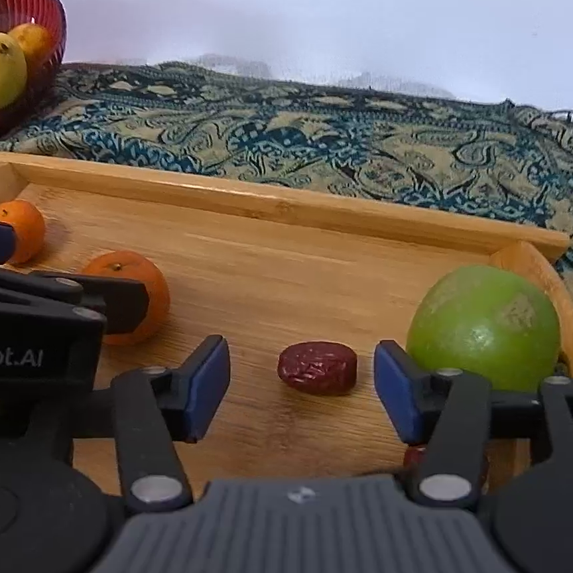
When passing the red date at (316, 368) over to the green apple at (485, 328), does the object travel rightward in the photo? yes
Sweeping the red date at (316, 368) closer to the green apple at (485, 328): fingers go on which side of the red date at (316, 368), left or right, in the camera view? left
